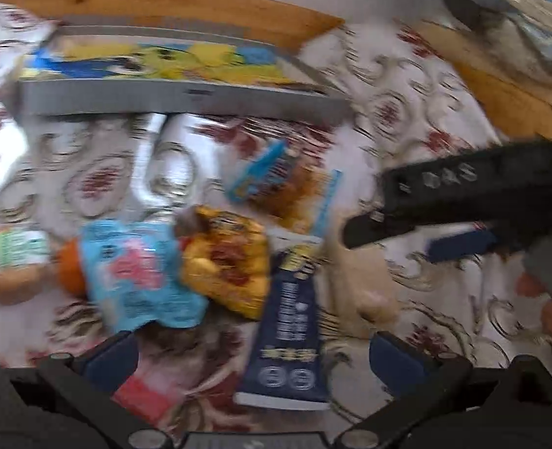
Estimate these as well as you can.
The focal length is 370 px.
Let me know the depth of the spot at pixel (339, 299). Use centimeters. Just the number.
24.0
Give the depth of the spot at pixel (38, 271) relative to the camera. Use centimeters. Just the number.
18.7
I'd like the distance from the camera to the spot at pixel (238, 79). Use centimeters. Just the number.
46.5
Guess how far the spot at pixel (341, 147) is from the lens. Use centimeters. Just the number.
37.1
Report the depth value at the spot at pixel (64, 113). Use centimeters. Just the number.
28.8
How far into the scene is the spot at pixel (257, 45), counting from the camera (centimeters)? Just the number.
55.9
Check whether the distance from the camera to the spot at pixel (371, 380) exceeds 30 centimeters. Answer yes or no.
No
